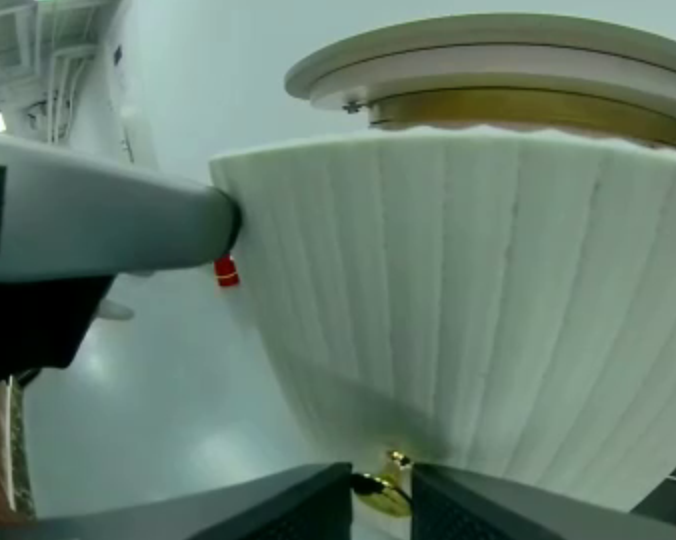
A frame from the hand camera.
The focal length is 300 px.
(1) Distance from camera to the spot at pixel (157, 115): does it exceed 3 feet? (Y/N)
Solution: Y
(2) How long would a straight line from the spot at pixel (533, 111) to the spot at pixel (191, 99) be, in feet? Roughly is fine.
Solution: 6 feet
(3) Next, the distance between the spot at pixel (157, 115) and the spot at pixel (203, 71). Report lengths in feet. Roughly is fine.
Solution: 3 feet
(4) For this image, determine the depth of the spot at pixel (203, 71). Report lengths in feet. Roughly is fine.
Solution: 5 feet
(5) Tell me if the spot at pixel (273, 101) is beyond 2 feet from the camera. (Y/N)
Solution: Y
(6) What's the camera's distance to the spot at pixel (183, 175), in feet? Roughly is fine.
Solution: 7 feet
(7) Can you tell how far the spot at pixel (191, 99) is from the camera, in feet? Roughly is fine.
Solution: 5 feet
